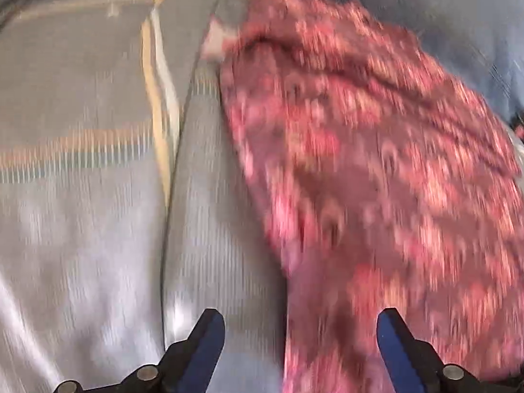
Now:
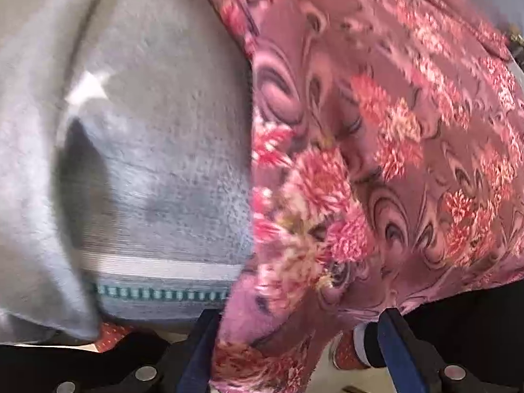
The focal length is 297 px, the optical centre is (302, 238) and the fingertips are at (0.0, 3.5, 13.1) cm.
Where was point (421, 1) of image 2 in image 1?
[437, 141]
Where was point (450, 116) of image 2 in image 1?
[440, 279]
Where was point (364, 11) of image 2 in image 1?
[379, 194]
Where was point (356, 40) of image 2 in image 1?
[367, 236]
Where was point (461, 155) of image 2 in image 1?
[442, 309]
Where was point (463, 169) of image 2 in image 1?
[441, 325]
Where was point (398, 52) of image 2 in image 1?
[402, 230]
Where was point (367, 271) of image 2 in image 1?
out of view
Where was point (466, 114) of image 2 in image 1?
[457, 268]
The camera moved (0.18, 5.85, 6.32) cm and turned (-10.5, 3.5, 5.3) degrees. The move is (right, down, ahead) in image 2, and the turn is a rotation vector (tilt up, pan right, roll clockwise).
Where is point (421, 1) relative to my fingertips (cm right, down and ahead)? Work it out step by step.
In image 1: (437, 141)
Lens distortion: too large to triangulate
Depth ≈ 18.2 cm
Right of the camera ≈ 10.4 cm
Down from the camera ≈ -20.7 cm
Offset = (right, down, depth) - fingertips = (10.4, -20.7, 18.2) - (0.0, 3.5, 13.1) = (10.4, -24.2, 5.1) cm
Is that point where the fingertips would close? no
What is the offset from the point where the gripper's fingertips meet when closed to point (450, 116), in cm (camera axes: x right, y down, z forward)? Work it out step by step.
In image 1: (440, 279)
Lens distortion: too large to triangulate
Depth ≈ 16.2 cm
Right of the camera ≈ 9.5 cm
Down from the camera ≈ -7.8 cm
Offset = (right, down, depth) - fingertips = (9.5, -7.8, 16.2) - (0.0, 3.5, 13.1) = (9.5, -11.3, 3.1) cm
Is that point where the fingertips would close? no
